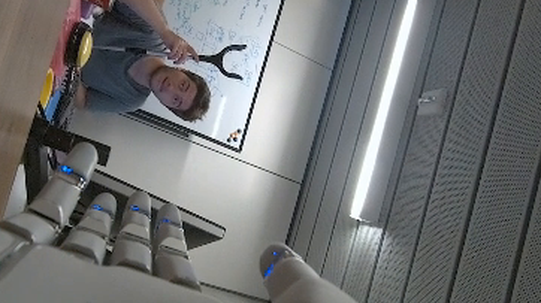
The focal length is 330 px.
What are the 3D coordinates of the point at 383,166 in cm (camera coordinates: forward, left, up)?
(198.4, -58.5, -8.8)

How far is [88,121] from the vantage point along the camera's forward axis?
2019 mm

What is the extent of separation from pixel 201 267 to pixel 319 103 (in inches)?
58.51

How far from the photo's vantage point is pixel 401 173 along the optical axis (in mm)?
1947

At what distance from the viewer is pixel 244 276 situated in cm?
244.9

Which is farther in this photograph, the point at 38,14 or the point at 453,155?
the point at 453,155

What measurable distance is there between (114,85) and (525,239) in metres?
1.652

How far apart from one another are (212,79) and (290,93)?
73.9cm

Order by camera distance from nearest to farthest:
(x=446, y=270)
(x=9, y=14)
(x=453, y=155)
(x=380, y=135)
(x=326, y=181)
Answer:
(x=9, y=14)
(x=446, y=270)
(x=453, y=155)
(x=380, y=135)
(x=326, y=181)

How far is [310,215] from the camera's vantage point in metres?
2.472

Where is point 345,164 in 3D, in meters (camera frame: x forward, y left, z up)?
(2.354, -0.469, -0.094)

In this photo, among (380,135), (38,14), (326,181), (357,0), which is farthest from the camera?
(357,0)

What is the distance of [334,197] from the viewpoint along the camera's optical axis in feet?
7.654

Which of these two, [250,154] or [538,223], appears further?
[250,154]

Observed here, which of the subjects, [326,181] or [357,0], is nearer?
[326,181]

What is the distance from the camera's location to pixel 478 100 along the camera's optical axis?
1.733m

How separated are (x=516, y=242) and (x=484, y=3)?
1077mm

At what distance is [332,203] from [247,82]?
0.932m

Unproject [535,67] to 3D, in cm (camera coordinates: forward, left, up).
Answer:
(158.6, -99.4, 28.4)

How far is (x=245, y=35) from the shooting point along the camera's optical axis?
2.241 m

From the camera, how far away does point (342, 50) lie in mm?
2853

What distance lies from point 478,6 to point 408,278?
1252 mm

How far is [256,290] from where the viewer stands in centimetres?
248.9
